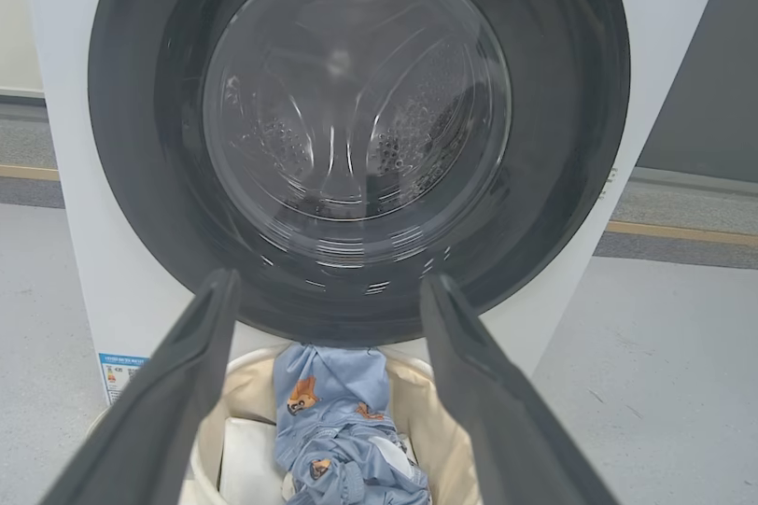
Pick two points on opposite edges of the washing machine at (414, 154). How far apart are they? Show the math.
Physical size ≈ 59.8 cm
Edge pixels: (56, 154), (638, 154)
Apparent size = 638 − 56 = 582 px
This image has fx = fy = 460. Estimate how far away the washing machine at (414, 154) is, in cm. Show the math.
Depth = focal length × physical size / apparent size = 460 × 59.8 / 582 = 47.3 cm
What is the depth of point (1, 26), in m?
1.225
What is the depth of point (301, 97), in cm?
45.6
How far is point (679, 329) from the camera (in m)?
1.032
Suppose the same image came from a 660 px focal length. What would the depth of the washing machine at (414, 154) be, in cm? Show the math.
Depth = focal length × physical size / apparent size = 660 × 59.8 / 582 = 67.8 cm
